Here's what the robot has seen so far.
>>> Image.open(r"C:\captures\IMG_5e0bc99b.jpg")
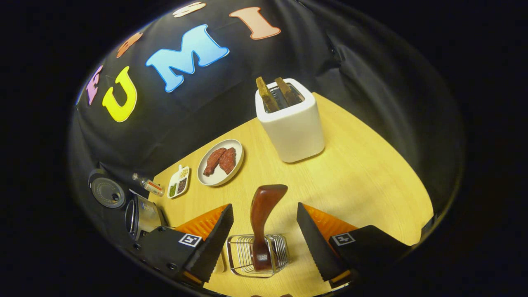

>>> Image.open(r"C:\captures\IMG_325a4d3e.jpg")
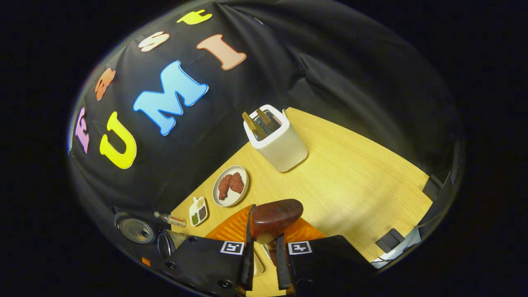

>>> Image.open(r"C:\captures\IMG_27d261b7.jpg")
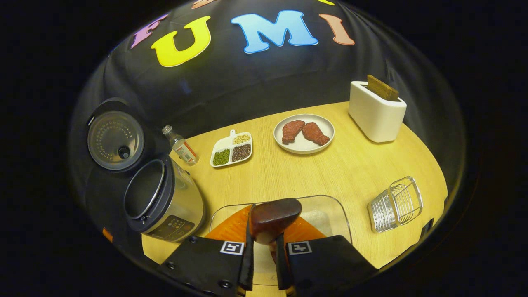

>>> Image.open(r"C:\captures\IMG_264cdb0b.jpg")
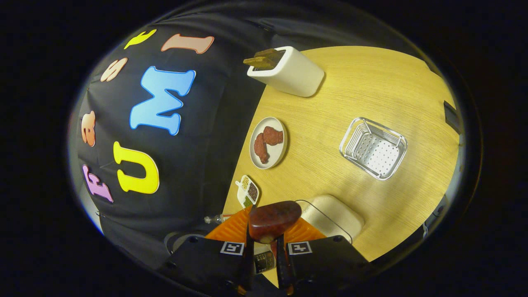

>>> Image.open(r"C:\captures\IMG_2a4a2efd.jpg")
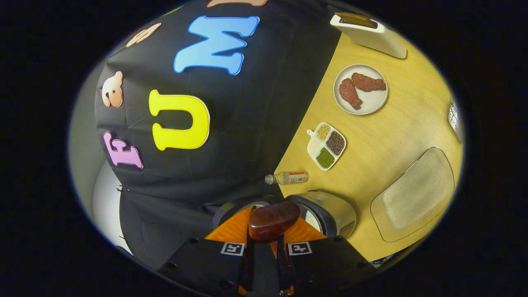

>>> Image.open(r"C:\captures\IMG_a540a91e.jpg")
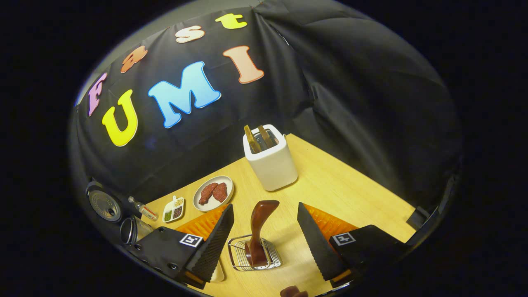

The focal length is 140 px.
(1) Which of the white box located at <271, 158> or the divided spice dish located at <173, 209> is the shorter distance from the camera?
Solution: white box
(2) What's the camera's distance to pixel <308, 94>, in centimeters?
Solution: 81
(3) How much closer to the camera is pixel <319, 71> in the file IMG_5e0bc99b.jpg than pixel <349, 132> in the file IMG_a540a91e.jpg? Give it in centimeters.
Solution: 9
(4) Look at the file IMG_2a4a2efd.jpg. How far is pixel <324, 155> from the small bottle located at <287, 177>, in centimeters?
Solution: 17
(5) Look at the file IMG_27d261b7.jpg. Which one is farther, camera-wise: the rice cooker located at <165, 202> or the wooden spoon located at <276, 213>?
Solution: rice cooker
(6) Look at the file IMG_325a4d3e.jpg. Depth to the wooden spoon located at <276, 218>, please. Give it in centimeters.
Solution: 7
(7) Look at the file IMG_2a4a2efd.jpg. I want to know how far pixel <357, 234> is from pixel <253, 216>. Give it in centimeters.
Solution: 48
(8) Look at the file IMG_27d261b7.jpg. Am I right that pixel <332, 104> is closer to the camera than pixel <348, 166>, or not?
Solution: No.
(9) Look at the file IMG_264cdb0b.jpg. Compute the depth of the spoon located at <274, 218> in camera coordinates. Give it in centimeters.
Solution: 7
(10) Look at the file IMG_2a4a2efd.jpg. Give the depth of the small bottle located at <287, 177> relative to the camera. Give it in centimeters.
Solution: 51
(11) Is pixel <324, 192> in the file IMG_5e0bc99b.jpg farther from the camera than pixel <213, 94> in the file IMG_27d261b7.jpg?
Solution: No.
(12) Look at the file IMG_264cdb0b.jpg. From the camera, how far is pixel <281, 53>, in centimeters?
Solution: 24
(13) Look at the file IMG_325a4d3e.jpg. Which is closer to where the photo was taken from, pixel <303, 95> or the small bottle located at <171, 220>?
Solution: small bottle located at <171, 220>
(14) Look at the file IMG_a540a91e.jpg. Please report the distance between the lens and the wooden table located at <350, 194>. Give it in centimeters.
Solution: 28
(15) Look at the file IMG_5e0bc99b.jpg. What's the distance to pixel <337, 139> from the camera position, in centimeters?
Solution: 31
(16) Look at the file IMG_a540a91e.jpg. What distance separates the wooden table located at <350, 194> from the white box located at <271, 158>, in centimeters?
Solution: 24
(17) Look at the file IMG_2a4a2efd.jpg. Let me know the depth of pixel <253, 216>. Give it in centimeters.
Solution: 8
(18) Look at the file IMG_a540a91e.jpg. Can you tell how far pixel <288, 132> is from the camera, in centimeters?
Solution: 88
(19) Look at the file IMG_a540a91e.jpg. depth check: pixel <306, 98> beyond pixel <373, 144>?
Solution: Yes.
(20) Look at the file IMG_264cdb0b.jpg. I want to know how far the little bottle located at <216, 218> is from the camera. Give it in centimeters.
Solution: 52
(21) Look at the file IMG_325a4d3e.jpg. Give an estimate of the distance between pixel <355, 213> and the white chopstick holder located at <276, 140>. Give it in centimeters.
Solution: 28
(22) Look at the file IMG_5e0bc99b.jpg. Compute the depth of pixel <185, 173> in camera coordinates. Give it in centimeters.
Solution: 51
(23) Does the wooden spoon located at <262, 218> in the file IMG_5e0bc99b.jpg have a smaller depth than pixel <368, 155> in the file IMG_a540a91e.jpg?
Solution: Yes.
